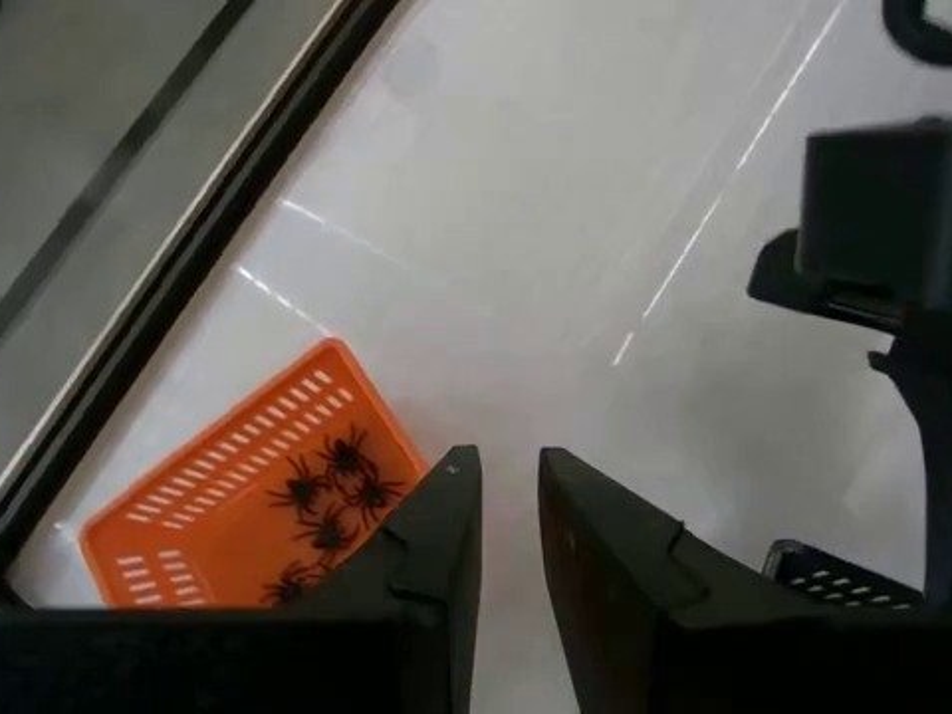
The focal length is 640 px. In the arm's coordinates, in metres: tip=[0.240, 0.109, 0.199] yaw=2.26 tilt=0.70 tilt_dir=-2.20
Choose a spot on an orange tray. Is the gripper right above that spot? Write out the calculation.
Orange tray: pixel (252, 492)
Going straight down, the gripper lands at: (567, 540)
Gap right in the picture ≈ -0.160 m
Gap up in the picture ≈ 0.026 m
Picture right, in the arm's axes = (cos(yaw), sin(yaw)) = (cos(2.26), sin(2.26)) = (-0.636, 0.772)
Picture up, in the arm's axes = (-sin(yaw), cos(yaw)) = (-0.772, -0.636)
Move = gap right × picture right + gap up × picture up = -0.160 × (-0.636, 0.772) + 0.026 × (-0.772, -0.636) = (0.082, -0.140) m
New position = tip + move = (0.240, 0.109) + (0.082, -0.140) = (0.322, -0.031) m
Length of the move = √(0.082² + (-0.140)²) = 0.162 m
Lined up (within 0.02 m)? 0.162 ≥ 0.02, so no
